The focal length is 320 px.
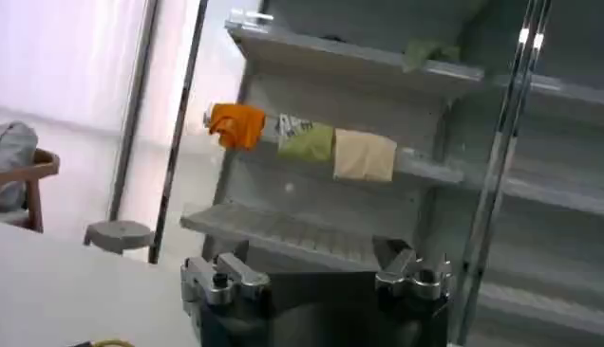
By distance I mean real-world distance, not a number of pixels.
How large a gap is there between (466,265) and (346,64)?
79.3 cm

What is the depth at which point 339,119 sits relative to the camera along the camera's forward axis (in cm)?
141.8

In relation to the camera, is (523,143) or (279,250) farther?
(523,143)

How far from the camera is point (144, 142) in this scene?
1783mm

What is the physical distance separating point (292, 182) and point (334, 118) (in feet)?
1.136

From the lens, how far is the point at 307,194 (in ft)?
4.678

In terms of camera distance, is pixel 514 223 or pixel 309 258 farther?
pixel 514 223

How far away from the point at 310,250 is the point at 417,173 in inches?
17.29

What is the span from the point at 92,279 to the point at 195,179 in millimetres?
1284

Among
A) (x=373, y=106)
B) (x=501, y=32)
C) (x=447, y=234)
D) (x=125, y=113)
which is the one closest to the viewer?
(x=501, y=32)

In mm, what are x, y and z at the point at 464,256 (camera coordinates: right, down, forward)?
(483, 246, 916)

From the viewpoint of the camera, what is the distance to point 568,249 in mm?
1267

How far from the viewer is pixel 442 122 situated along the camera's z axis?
1345mm

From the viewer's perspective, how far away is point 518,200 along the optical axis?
4.153ft

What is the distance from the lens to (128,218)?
1808 mm

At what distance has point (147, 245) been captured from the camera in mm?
1553

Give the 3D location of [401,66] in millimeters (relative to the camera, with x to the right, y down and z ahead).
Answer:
(328, -352, 1037)

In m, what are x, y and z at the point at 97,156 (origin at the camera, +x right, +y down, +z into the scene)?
(-1.202, -0.097, 1.848)

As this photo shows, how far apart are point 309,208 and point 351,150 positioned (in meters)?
0.476

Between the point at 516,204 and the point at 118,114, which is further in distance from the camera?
the point at 118,114

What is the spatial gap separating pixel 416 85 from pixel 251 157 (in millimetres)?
769

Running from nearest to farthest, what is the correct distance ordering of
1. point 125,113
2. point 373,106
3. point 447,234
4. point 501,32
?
point 501,32 < point 447,234 < point 373,106 < point 125,113

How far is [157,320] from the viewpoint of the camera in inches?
15.67
